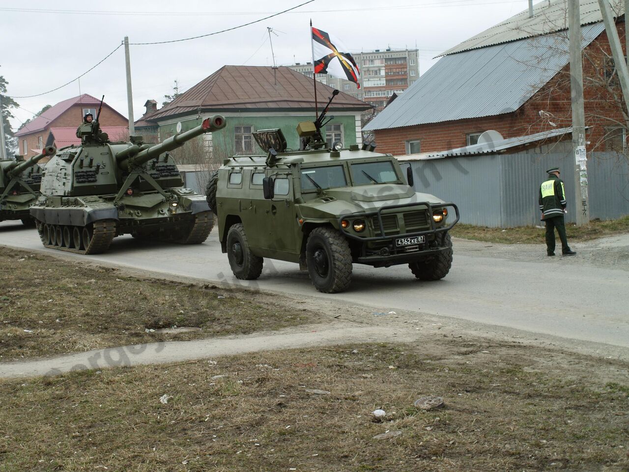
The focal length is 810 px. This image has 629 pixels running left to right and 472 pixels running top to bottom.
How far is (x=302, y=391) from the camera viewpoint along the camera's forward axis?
6.30 meters

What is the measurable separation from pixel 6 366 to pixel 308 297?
4.84m

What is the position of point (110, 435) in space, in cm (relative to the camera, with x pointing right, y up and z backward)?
(-138, -135, -549)

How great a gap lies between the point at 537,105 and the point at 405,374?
22005mm

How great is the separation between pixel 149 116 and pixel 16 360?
47.0 m

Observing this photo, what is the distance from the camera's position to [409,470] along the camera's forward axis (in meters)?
4.63

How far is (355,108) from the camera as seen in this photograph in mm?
45250

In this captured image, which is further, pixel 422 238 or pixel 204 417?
pixel 422 238

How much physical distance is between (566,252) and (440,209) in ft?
13.3

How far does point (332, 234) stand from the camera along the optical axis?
1174cm

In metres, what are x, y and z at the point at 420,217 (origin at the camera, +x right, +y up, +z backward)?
(1.57, 0.27, -11.97)

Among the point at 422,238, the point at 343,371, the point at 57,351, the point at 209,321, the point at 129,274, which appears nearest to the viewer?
the point at 343,371

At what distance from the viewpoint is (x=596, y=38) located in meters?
26.9

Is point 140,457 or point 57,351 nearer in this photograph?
point 140,457

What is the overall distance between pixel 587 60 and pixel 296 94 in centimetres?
2187

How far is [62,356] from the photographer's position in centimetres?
827

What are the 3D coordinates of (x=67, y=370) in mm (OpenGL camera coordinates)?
(-2299, -1251, -7559)

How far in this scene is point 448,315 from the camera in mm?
9930

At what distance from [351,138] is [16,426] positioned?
4065cm

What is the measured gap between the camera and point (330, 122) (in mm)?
45406

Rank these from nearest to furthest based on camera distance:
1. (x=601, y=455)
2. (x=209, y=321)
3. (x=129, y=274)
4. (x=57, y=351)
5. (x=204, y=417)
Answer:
(x=601, y=455) < (x=204, y=417) < (x=57, y=351) < (x=209, y=321) < (x=129, y=274)

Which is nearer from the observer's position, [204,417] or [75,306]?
[204,417]

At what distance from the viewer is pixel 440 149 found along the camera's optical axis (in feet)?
100
